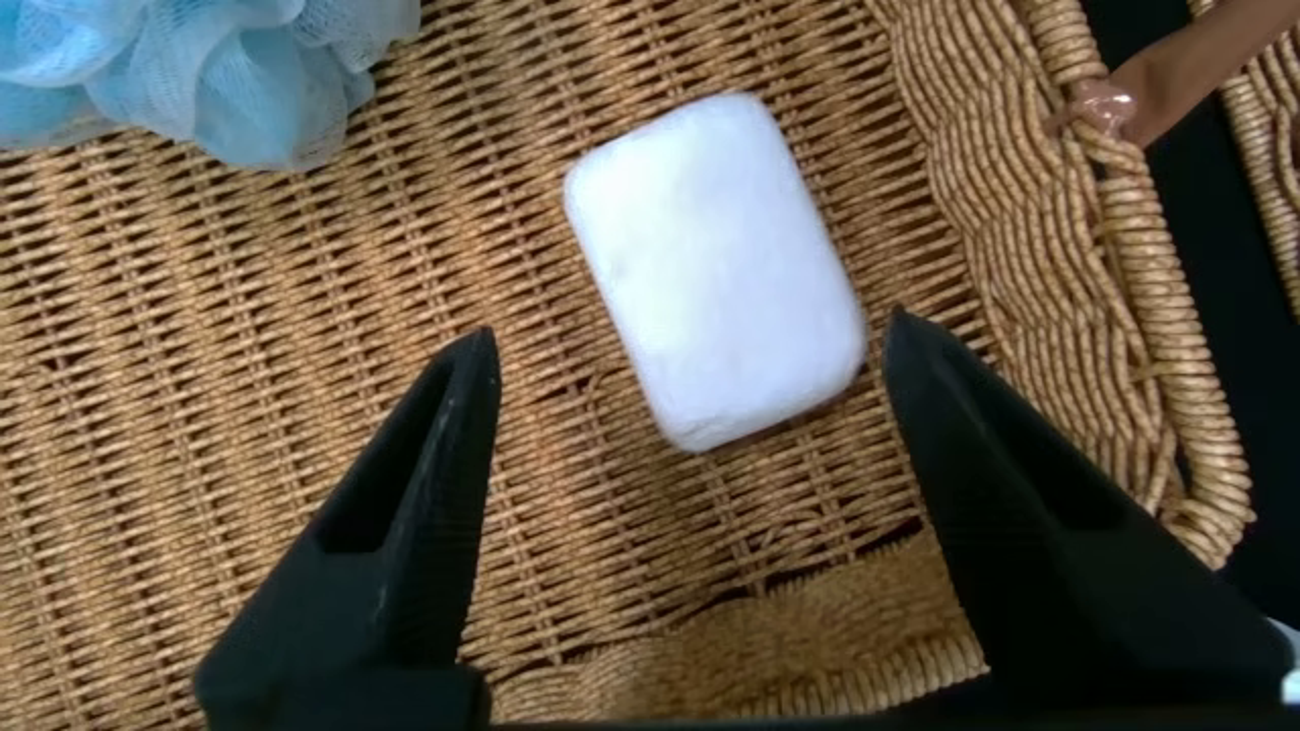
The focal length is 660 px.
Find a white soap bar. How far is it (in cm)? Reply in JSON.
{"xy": [711, 264], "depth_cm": 15.8}
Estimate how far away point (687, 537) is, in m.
0.19
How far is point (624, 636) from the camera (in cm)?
19.2
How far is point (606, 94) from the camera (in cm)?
19.7
